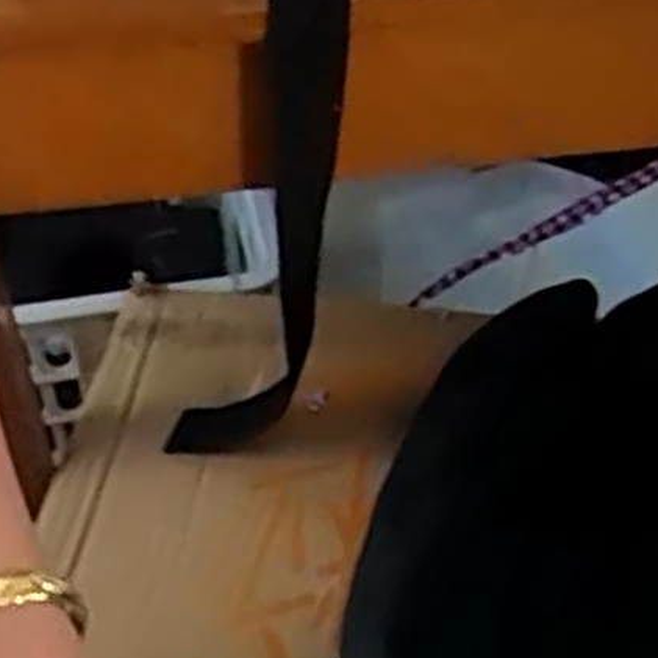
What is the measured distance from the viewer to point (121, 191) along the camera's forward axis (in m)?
0.554

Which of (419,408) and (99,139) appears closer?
(99,139)

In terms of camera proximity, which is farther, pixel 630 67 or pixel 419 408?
pixel 419 408

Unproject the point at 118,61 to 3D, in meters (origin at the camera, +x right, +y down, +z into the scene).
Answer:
(-0.083, -0.105, 0.496)

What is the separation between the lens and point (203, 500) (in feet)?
2.152

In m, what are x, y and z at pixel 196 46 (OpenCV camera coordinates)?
(-0.051, -0.110, 0.489)

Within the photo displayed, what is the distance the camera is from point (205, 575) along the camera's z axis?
2.067 ft

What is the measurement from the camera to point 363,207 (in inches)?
46.47

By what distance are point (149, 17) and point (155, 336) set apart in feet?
0.951

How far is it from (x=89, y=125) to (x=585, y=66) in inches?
8.09

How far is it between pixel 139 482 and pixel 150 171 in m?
0.196

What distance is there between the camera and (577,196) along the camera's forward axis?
1.081m

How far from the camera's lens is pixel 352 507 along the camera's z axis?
0.629m

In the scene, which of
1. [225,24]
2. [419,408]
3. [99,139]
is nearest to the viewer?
[225,24]

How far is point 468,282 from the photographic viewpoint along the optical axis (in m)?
1.026

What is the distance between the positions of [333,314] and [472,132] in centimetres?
22.3

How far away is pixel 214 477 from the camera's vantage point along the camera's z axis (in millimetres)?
661

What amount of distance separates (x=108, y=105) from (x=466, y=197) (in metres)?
0.646

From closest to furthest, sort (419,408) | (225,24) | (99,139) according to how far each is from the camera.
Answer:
(225,24), (99,139), (419,408)

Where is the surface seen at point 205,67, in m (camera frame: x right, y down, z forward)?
(-0.049, -0.103, 0.499)

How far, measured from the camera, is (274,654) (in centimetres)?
59.1

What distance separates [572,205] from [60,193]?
1.928 ft
